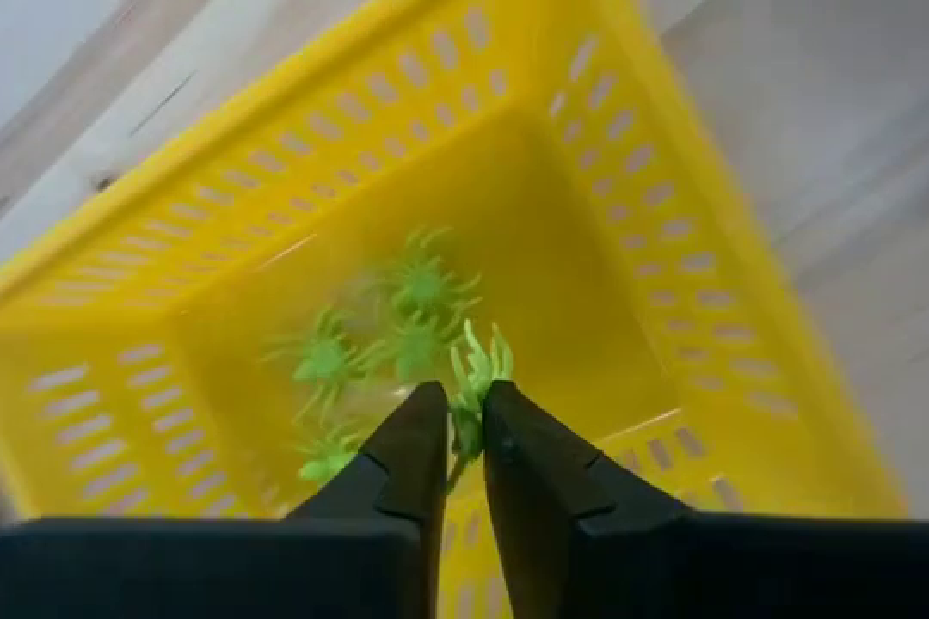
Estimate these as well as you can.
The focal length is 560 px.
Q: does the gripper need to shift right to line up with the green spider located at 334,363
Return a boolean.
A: False
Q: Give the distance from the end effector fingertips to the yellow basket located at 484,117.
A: About 7.3 cm.
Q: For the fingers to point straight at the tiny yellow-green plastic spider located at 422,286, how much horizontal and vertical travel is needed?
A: Left 0.9 cm and up 1.2 cm.
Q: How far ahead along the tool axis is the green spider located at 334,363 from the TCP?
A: About 4.4 cm.
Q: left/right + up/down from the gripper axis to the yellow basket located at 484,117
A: Right 0.6 cm and up 5.4 cm.
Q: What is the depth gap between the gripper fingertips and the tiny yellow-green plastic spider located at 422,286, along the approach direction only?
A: About 4.2 cm.
